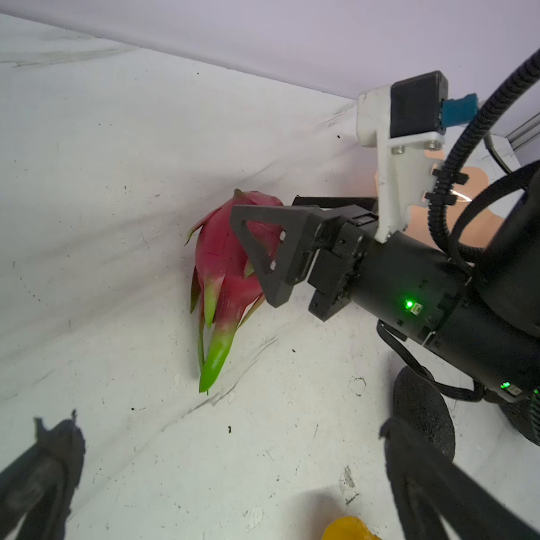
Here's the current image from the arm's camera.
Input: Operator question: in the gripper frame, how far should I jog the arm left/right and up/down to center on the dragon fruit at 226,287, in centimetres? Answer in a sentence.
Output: In the end effector's frame, pointing the fingers straight at the dragon fruit at 226,287 calls for a shift of 1 cm left and 4 cm down.
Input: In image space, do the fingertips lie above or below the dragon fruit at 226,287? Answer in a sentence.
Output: The fingertips appear below the dragon fruit at 226,287 in the frame.
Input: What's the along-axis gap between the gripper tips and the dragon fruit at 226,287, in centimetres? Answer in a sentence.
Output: The dragon fruit at 226,287 lies ahead of the gripper tips, along the gripper axis, by 16 cm.
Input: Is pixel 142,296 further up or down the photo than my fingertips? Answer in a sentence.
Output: In the photo, pixel 142,296 appears further up.
